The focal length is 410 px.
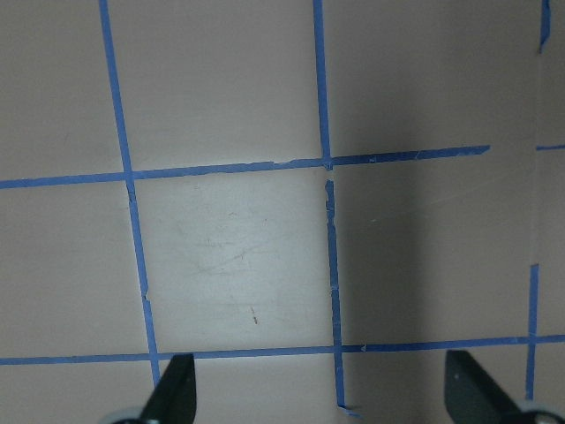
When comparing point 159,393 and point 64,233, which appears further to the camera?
point 64,233

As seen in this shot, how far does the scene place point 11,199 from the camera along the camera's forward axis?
0.50 metres

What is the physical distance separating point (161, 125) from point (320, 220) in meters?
0.21

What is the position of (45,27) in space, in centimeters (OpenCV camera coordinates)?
(-26.8, -20.1, 45.1)

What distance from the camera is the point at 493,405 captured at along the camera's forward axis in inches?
4.37

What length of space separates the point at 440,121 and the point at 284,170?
18.2 centimetres

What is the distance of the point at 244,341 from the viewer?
1.726 feet

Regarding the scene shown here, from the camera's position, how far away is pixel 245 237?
0.50 meters

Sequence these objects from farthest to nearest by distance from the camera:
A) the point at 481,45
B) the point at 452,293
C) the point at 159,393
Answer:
the point at 452,293, the point at 481,45, the point at 159,393

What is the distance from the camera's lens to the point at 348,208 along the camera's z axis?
1.589ft

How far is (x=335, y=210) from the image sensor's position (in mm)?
486

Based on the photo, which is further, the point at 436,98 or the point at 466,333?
the point at 466,333

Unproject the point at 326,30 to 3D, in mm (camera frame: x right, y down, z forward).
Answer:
(39, -193, 441)

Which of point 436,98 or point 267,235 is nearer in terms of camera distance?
point 436,98

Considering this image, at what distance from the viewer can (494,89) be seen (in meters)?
0.45

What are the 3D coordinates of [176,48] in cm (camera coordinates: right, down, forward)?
(-12.4, -17.8, 45.1)

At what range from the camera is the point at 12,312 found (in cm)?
52.9

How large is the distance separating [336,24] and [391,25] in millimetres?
58

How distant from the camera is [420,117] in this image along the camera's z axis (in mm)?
458

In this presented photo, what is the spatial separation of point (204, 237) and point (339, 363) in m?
0.23

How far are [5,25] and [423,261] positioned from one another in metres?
0.54

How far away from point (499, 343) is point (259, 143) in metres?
0.38

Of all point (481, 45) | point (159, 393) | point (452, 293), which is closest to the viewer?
point (159, 393)
